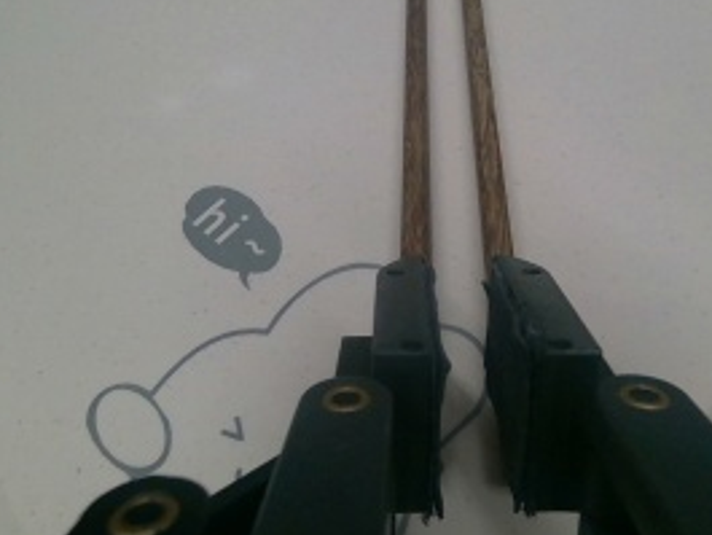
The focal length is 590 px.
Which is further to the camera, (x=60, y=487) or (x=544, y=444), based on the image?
(x=60, y=487)

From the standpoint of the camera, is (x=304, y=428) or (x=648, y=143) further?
(x=648, y=143)

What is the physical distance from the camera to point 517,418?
7.9cm

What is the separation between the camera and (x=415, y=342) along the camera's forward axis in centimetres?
7.7

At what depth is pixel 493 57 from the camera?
0.555ft

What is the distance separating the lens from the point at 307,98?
0.170 metres

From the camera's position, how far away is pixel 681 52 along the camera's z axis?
160mm

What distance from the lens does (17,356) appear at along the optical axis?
13.7 centimetres

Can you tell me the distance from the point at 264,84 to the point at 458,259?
3.33 inches

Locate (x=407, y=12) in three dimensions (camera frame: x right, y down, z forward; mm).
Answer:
(17, -81, 185)

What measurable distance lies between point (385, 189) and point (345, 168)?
0.013 m

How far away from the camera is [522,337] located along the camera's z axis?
78mm

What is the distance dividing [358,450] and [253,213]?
98 millimetres

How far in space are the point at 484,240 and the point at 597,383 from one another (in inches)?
2.71

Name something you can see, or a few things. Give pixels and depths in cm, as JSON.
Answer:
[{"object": "chopsticks", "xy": [417, 108], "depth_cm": 16.0}]

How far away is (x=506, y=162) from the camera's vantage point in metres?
0.148

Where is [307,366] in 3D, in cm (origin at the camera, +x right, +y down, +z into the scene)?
(-1.0, 2.1, 12.6)

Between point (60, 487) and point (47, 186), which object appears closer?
point (60, 487)
